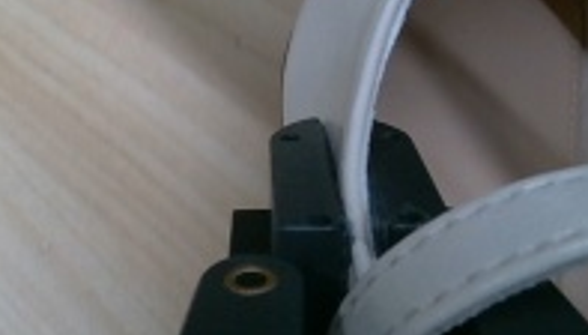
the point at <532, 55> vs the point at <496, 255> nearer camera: the point at <496, 255>
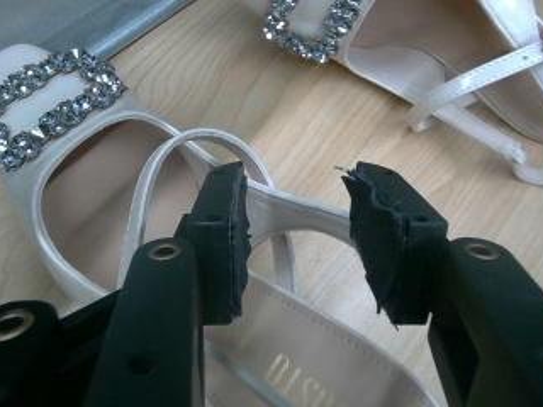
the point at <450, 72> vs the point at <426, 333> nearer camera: the point at <426, 333>
